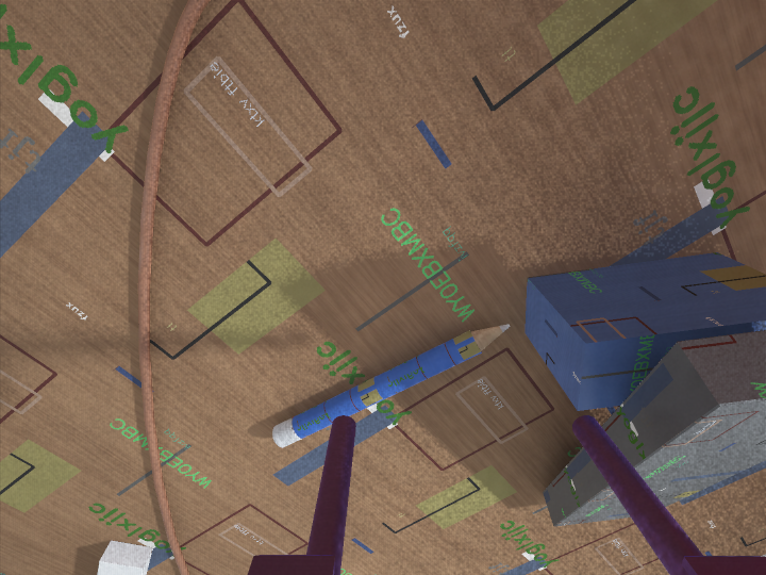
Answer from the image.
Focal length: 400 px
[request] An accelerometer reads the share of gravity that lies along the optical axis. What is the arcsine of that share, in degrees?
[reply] 64
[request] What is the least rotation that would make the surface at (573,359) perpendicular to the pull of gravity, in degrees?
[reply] 90
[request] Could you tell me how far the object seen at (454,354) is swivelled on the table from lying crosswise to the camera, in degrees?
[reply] 30
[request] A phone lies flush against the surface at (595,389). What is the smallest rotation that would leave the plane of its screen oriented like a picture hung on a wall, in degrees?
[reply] 90
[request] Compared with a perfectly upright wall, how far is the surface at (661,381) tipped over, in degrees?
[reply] 0
